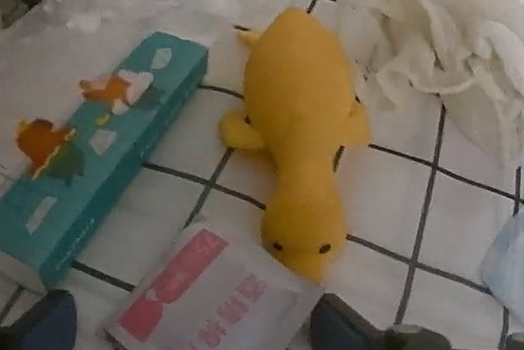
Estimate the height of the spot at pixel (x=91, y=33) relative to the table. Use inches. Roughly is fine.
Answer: ~1 in
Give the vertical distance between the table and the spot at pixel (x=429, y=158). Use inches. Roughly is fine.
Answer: ~0 in
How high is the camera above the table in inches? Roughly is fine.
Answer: ~6 in
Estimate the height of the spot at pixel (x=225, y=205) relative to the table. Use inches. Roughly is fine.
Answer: ~0 in
